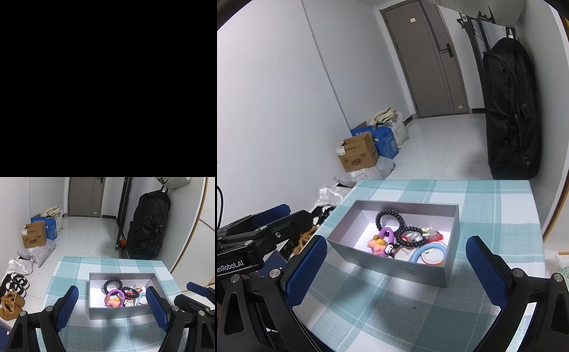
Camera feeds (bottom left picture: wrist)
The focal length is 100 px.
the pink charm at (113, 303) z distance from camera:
232 mm
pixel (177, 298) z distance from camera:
103 mm
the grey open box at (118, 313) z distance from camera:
195 mm
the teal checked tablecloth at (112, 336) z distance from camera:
185 mm
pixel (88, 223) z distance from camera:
1913 mm
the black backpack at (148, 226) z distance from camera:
468 mm
